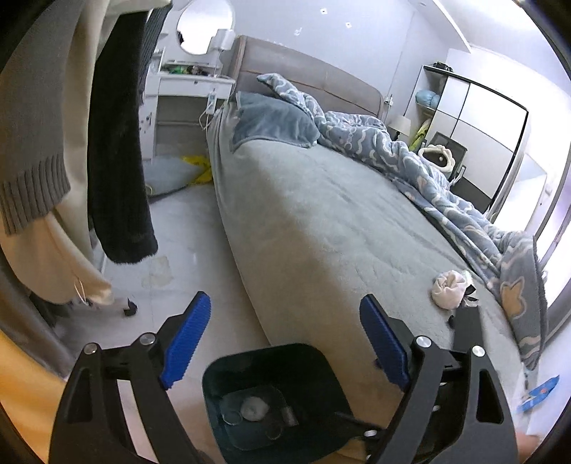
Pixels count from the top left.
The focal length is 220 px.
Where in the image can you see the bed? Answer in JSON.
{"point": [339, 221]}
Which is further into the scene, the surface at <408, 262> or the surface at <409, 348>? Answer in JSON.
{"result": "surface at <408, 262>"}
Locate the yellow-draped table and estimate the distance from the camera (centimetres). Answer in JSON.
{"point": null, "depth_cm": null}
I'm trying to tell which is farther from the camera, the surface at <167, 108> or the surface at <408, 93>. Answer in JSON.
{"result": "surface at <408, 93>"}
